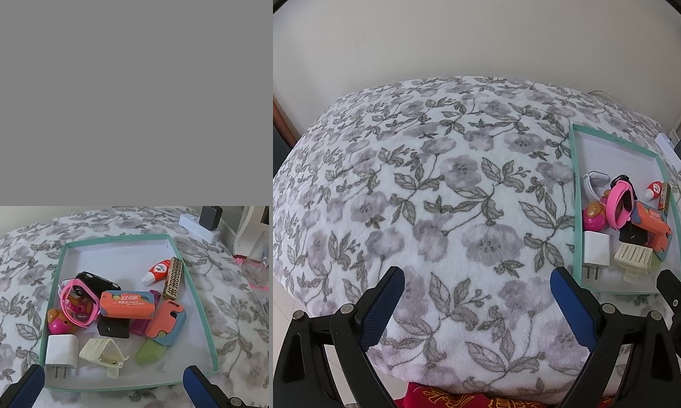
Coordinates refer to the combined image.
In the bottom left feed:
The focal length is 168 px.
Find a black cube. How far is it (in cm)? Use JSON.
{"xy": [113, 328], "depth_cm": 22.4}
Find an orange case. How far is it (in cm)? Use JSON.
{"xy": [127, 304], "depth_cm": 20.7}
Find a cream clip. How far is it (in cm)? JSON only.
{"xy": [103, 352], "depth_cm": 18.0}
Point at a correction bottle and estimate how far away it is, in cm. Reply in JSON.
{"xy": [158, 270], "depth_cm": 27.6}
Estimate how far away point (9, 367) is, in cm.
23.2
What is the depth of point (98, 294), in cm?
23.6
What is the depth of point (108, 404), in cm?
19.4
